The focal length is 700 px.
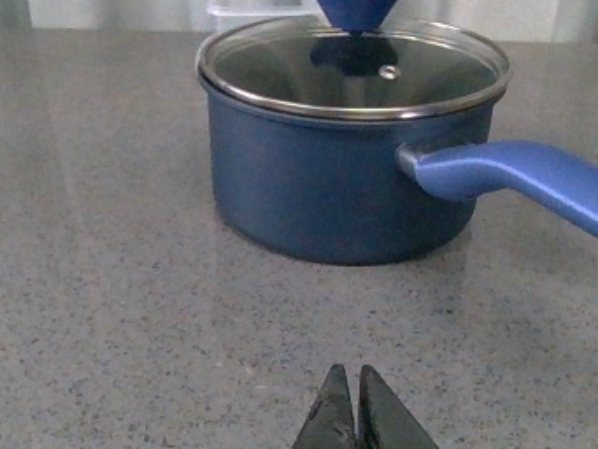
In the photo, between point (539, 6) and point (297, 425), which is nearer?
point (297, 425)

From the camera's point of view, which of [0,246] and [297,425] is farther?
[0,246]

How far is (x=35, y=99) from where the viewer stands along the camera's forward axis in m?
0.591

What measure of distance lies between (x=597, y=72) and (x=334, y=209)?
1.422 ft

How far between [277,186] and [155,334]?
0.316 feet

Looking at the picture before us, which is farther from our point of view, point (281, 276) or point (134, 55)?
point (134, 55)

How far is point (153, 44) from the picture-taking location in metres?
0.733

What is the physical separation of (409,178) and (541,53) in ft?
1.465

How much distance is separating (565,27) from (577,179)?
57.0cm

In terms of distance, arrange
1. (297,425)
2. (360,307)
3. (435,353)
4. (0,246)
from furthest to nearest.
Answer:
(0,246) > (360,307) > (435,353) > (297,425)

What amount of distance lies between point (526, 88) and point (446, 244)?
0.947ft

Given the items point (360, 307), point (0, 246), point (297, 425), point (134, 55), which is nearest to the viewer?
point (297, 425)

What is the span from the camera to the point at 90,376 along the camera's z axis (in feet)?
0.979

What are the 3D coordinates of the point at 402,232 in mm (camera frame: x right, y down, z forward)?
(53, 4, 365)

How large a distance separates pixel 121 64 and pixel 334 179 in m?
0.409

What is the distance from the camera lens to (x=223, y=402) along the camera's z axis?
0.287 m

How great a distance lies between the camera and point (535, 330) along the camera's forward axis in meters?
0.331

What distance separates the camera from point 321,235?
1.198 feet

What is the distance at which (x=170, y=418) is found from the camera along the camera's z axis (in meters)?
0.278

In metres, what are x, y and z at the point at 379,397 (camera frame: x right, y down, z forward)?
(0.011, 0.023, 0.093)

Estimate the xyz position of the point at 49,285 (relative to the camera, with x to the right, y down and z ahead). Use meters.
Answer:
(-0.129, 0.031, 0.356)

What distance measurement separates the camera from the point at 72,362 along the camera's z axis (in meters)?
0.306

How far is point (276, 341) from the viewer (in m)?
0.322
